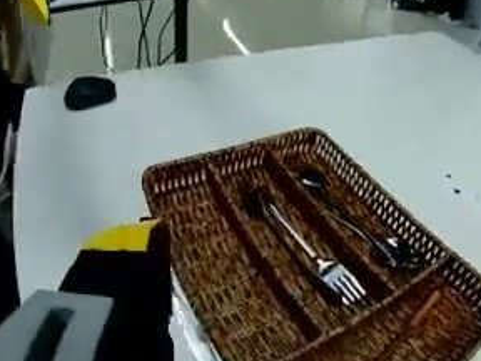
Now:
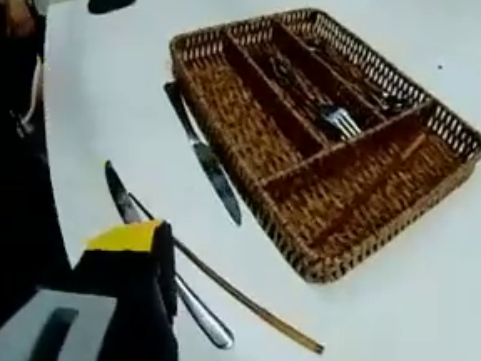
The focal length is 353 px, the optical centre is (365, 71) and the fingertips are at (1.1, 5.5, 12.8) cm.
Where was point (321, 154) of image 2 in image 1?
[318, 341]
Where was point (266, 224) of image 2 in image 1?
out of view
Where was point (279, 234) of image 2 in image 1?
out of view
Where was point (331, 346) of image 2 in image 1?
out of view
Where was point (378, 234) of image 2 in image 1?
out of view
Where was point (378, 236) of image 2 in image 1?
out of view
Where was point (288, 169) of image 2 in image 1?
[280, 355]
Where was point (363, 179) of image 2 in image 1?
[367, 351]
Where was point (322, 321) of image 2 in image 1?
out of view
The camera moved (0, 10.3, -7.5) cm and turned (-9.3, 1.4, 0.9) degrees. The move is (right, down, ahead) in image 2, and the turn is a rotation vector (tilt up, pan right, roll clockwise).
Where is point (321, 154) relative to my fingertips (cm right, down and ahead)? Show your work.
Match in image 1: (318, 341)
Lens distortion: too large to triangulate
Estimated depth ≈ 32.9 cm
Right of the camera ≈ -4.2 cm
Down from the camera ≈ 7.9 cm
Offset = (right, down, depth) - fingertips = (-4.2, 7.9, 32.9) - (1.1, 5.5, 12.8) = (-5.3, 2.4, 20.1) cm
Between the fingers? no
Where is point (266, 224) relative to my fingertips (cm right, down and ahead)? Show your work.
Match in image 1: out of view, so can't triangulate
Estimated depth ≈ 29.2 cm
Right of the camera ≈ -9.0 cm
Down from the camera ≈ 14.0 cm
Offset = (right, down, depth) - fingertips = (-9.0, 14.0, 29.2) - (1.1, 5.5, 12.8) = (-10.1, 8.5, 16.4) cm
Between the fingers? no
